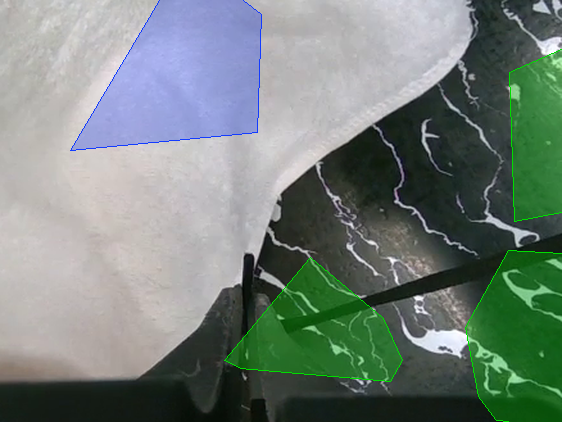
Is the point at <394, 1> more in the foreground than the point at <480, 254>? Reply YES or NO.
YES
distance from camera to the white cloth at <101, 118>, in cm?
about 20.8 cm
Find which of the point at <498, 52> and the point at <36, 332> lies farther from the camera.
the point at <36, 332>
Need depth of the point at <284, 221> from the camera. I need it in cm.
about 26.2 cm
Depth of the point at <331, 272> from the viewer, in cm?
about 26.1 cm
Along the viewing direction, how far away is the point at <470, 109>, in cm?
about 22.5 cm
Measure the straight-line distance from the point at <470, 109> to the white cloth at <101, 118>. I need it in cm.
about 15.8 cm
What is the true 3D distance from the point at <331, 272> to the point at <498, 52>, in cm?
about 12.6 cm
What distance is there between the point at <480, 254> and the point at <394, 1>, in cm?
about 12.1 cm
